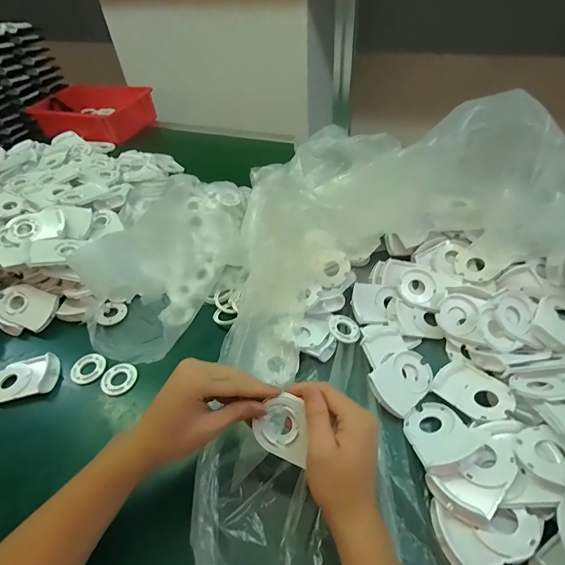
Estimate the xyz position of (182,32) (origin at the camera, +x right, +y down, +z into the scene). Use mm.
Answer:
(-471, -1176, 1711)

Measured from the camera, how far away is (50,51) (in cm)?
113.1

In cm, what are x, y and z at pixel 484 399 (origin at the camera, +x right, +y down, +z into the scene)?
(22.1, 12.8, 39.8)

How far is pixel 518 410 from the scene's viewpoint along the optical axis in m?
0.381

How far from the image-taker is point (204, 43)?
5.879 feet

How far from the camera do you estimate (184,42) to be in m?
1.747

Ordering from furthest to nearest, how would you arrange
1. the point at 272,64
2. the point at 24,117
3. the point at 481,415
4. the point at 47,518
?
the point at 272,64 → the point at 24,117 → the point at 481,415 → the point at 47,518

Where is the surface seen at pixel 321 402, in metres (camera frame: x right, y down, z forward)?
(0.034, 0.105, 0.319)

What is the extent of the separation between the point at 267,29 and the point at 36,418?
79.93 inches

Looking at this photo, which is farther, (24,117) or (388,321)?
(24,117)

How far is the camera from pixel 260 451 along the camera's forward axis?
394 millimetres

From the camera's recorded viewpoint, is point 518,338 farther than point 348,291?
No

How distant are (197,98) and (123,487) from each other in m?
2.051

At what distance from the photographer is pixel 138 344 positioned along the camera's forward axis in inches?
20.21

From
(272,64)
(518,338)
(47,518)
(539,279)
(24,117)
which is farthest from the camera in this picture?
(272,64)

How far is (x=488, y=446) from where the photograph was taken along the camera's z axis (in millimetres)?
357

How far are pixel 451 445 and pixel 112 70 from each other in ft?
5.377

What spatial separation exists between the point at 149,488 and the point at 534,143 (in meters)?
0.595

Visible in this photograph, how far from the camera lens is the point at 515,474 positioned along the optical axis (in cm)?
33.2

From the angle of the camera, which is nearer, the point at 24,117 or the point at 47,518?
the point at 47,518

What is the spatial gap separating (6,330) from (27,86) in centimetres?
93.4

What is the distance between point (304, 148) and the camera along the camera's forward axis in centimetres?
61.8

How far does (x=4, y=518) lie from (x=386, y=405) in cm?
41.3
